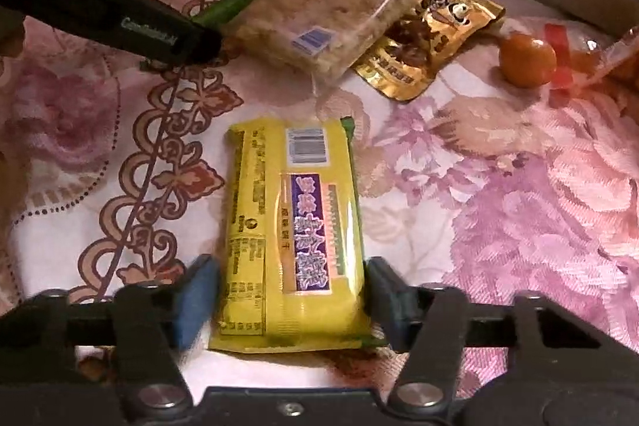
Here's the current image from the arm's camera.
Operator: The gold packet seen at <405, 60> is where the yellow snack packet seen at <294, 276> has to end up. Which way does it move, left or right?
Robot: right
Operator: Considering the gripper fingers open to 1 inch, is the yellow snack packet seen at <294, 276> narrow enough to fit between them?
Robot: no
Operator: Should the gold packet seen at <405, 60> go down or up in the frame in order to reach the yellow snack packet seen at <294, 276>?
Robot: down
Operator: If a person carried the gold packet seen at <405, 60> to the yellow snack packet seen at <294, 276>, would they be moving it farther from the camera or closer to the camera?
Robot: closer
